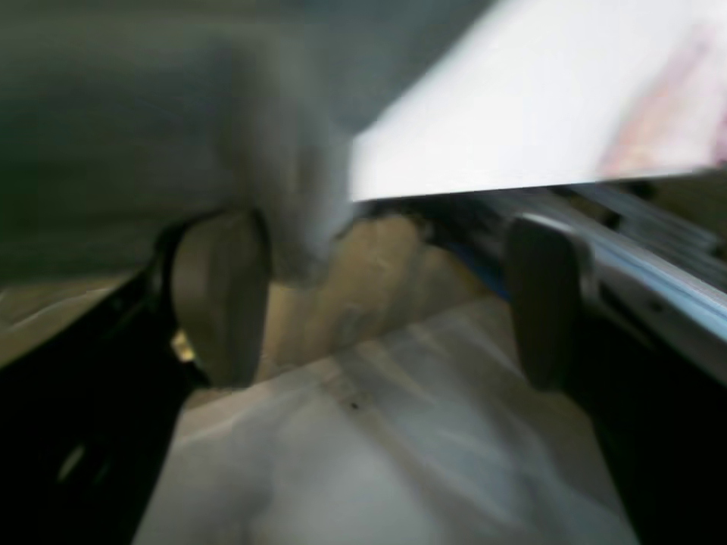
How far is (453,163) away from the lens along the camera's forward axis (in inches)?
8.31

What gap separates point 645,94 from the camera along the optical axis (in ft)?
1.008

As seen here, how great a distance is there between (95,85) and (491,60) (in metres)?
0.156

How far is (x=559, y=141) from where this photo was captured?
10.61 inches

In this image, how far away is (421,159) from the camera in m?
0.193

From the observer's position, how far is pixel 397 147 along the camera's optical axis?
0.178 metres

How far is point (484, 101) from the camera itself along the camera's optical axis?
0.198 m

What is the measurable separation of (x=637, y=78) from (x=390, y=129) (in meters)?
0.231

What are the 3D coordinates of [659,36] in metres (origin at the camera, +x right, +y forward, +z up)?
(0.200, 0.271, 0.159)

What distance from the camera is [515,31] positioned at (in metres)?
0.182

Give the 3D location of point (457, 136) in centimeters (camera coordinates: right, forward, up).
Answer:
(4.6, 20.0, 6.6)

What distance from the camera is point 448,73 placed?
171 mm

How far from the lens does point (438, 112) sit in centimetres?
18.1

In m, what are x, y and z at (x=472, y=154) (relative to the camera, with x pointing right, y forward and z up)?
(0.058, 0.217, 0.063)

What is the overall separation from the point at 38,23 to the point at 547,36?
20.4 cm
